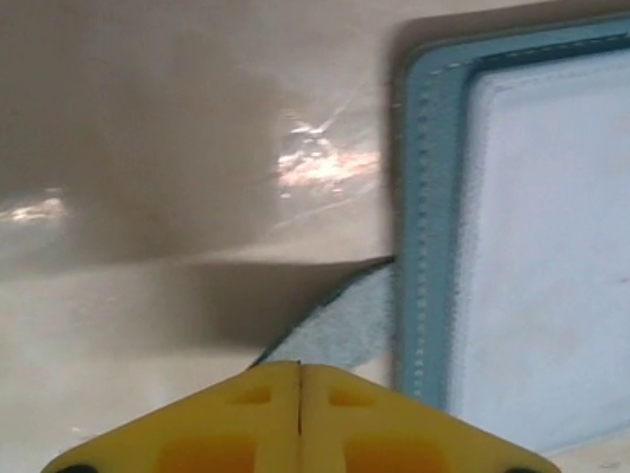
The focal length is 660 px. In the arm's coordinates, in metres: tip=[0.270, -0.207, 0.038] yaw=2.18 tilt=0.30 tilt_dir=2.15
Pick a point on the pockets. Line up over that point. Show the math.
Pockets: pixel (592, 235)
Going straight down, the gripper lands at: (258, 290)
Error right in the image ≈ 0.060 m
Error up in the image ≈ 0.007 m
Image right, in the arm's axes = (cos(yaw), sin(yaw)) = (cos(2.18), sin(2.18)) = (-0.572, 0.820)
Image up, in the arm's axes = (-sin(yaw), cos(yaw)) = (-0.820, -0.572)
Move = error right × image right + error up × image up = 0.060 × (-0.572, 0.820) + 0.007 × (-0.820, -0.572) = (-0.040, 0.045) m
Goal = tip + move = (0.270, -0.207) + (-0.040, 0.045) = (0.230, -0.162) m
Distance to move = √((-0.040)² + 0.045²) = 0.060 m
Already lined up (within 0.02 m)? 0.060 ≥ 0.02, so no
